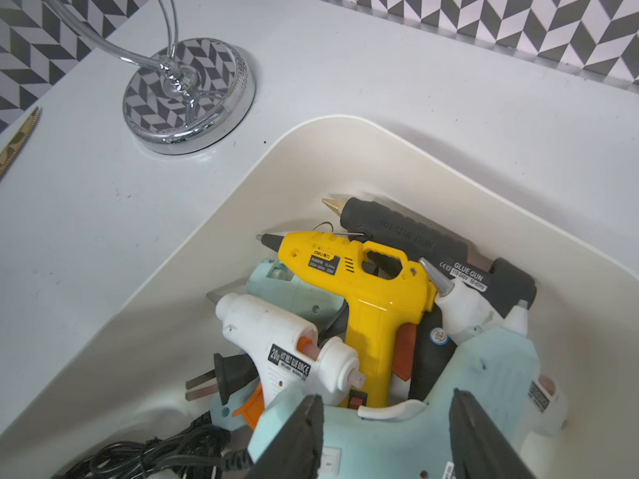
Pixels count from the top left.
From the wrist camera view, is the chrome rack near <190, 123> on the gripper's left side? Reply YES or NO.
YES
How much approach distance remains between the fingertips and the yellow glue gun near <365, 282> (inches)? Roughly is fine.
3 inches
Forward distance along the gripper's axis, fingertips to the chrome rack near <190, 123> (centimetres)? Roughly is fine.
25 centimetres
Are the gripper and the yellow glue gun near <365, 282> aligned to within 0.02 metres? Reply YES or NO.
YES
